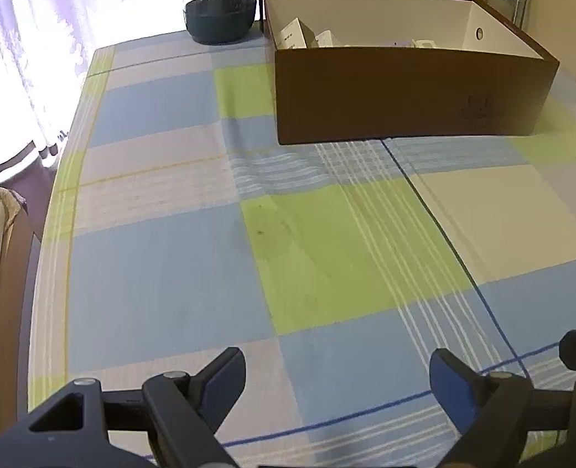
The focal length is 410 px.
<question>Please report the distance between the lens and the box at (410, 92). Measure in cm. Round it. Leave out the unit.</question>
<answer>42</answer>
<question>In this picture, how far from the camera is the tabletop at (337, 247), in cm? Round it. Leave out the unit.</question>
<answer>36</answer>
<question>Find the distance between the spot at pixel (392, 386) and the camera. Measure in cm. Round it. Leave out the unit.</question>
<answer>28</answer>
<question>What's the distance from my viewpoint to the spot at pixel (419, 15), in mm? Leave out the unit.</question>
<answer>576</answer>
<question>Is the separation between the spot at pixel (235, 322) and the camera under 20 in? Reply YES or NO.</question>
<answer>YES.</answer>
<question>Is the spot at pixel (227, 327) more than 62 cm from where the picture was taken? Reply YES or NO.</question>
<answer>NO.</answer>
